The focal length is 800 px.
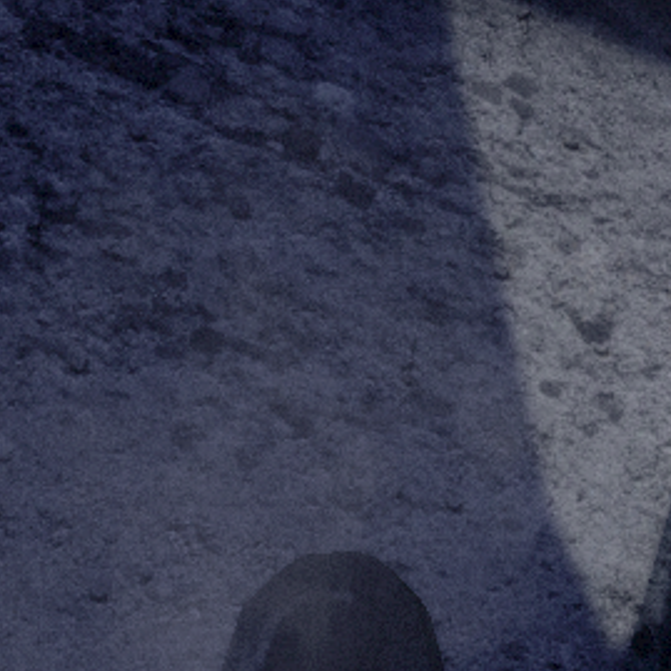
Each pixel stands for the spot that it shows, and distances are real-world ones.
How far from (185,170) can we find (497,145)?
148 centimetres

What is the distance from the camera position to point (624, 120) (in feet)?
13.3

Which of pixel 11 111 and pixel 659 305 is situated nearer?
pixel 11 111

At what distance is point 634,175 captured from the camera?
4059mm

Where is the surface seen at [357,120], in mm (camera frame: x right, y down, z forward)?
(76, -1004, 3756)

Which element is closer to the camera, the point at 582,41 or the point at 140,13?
the point at 140,13

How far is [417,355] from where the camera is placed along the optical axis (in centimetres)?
374

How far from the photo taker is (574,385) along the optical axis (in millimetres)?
3908

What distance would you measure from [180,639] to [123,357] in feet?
4.06

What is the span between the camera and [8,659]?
322 centimetres

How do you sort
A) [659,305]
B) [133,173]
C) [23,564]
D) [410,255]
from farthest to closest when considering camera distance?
[659,305], [410,255], [133,173], [23,564]

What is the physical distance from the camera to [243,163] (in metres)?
3.61

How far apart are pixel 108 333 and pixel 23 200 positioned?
2.31 ft

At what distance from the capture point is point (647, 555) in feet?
12.9

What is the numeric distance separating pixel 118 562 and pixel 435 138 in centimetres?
240

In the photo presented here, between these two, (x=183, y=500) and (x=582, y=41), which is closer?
(x=183, y=500)

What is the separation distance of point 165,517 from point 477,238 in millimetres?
1910

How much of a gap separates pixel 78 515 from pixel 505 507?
1901mm

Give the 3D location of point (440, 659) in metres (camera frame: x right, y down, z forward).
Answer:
(0.43, 1.43, 3.69)

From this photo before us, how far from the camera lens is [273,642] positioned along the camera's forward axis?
12.1 ft

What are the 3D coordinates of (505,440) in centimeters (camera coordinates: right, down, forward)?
(73, 47, 381)

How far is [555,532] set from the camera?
3832 millimetres

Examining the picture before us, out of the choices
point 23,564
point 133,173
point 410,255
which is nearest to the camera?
point 23,564
